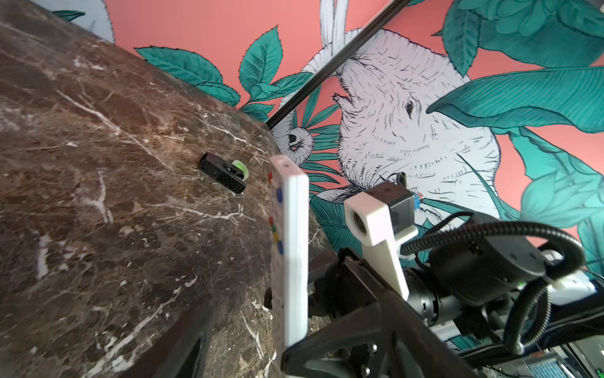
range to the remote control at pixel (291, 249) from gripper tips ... 3.7 cm
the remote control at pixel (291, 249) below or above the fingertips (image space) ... above
